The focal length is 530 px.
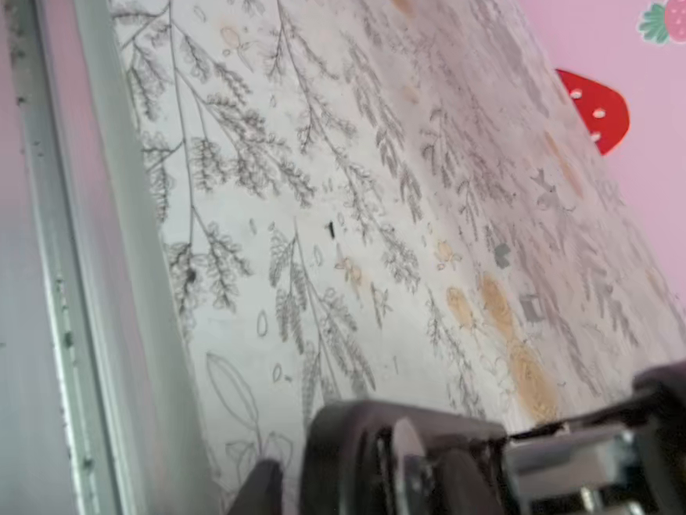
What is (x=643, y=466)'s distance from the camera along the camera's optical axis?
82 millimetres

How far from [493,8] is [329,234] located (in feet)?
1.758

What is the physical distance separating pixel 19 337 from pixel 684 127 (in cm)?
79.8

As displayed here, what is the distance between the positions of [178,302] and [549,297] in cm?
25.8

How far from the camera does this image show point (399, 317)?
206mm

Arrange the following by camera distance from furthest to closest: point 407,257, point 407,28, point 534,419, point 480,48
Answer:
point 480,48, point 407,28, point 534,419, point 407,257

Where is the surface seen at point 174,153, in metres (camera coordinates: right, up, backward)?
(-0.050, 0.030, -0.156)

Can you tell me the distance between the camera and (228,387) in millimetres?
140

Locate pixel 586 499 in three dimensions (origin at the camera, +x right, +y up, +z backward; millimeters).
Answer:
(41, -37, -92)

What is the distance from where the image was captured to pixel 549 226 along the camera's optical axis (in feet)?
1.295

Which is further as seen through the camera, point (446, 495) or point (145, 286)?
point (145, 286)

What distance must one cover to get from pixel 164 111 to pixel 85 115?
0.026 meters

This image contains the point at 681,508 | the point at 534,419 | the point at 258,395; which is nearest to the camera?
the point at 681,508

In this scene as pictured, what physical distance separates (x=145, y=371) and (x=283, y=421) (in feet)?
0.132

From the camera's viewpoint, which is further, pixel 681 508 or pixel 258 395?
pixel 258 395

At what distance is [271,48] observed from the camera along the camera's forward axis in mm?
217

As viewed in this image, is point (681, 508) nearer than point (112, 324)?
Yes

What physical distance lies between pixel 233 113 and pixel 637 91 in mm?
723

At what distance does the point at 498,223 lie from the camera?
1.050 feet

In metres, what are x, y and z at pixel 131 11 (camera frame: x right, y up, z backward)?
(-0.069, 0.076, -0.166)

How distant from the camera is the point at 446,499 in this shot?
87mm

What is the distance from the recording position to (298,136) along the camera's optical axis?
0.674 feet

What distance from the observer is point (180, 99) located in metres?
0.166
